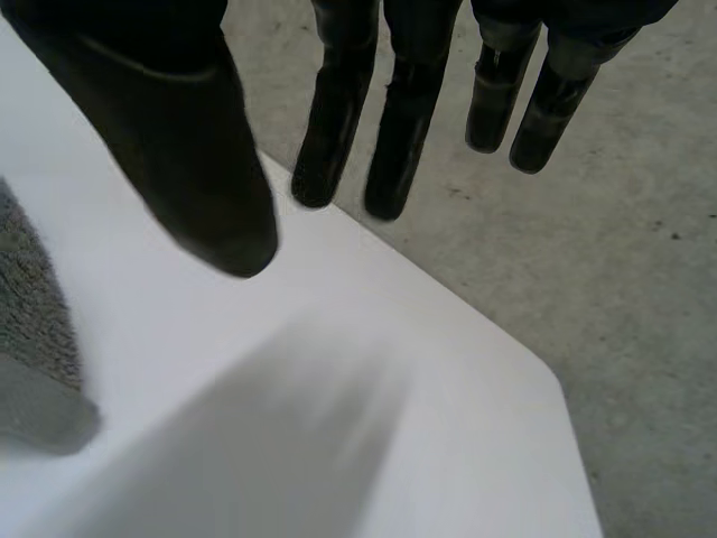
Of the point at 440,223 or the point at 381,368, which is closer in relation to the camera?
the point at 381,368

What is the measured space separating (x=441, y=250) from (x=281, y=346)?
0.33 meters

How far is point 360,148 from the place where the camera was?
57.9 cm

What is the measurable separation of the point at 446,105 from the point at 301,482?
0.46 m

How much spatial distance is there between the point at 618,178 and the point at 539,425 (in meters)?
0.29

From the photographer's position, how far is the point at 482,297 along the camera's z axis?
578 mm

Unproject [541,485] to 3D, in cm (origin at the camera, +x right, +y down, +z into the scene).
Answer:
(14.4, 17.0, 33.6)

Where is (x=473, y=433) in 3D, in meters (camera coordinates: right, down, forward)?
(0.093, 0.132, 0.345)

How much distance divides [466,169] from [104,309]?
435 mm

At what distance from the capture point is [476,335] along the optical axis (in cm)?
51.2

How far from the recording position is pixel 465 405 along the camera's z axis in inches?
14.70

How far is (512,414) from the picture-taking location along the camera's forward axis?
0.40m

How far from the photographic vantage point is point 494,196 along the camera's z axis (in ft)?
1.78

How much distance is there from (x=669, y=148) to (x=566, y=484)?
14.64 inches

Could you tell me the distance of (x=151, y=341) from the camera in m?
0.24

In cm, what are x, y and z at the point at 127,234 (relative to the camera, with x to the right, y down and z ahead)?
(-15.7, -2.1, 30.3)

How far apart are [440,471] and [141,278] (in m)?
0.23

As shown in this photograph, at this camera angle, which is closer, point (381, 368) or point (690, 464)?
point (381, 368)

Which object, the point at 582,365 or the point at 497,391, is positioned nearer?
the point at 497,391

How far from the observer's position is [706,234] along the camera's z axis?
486 mm

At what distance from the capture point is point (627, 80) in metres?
0.47
